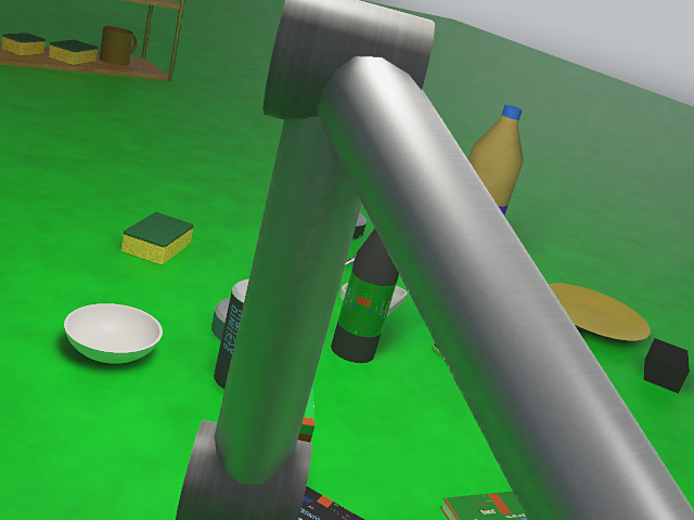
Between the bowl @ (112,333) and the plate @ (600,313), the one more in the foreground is the bowl.
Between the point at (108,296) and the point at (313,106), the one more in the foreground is the point at (313,106).
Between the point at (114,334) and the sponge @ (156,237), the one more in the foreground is the point at (114,334).
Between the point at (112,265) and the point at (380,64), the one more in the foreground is the point at (380,64).
